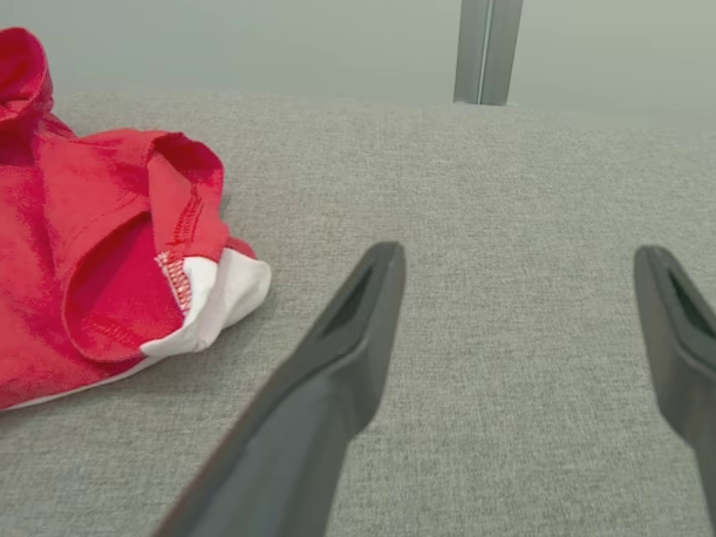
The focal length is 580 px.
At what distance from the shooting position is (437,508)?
0.606 feet

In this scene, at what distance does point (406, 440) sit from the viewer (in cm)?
20.2

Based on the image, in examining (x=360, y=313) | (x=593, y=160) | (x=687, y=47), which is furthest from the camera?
(x=687, y=47)

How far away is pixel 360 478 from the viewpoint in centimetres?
19.4

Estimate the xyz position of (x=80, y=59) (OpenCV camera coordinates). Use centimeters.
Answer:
(-32.1, -24.9, 74.6)

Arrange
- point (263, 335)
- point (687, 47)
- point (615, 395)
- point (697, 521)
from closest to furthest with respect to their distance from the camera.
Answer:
point (697, 521) < point (615, 395) < point (263, 335) < point (687, 47)

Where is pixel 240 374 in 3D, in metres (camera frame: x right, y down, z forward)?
(-0.041, 0.038, 0.226)

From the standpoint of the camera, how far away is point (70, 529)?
19.0cm

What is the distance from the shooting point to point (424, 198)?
1.015 ft

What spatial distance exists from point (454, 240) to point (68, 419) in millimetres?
166

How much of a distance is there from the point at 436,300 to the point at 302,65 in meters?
0.556

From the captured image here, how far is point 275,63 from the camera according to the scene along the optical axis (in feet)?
2.396

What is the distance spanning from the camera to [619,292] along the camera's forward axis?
0.812 ft

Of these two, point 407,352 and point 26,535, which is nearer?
point 26,535

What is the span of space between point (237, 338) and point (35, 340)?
2.48 inches

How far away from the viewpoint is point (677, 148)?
1.203 ft

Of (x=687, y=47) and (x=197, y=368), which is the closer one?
(x=197, y=368)

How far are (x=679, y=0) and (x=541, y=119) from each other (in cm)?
40.4

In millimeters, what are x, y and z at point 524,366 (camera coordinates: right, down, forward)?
(65, 39, 220)

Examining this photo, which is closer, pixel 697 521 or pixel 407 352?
pixel 697 521

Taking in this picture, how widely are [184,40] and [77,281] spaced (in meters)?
0.570

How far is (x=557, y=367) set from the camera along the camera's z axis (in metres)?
0.218

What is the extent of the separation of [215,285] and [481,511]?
12.0 cm
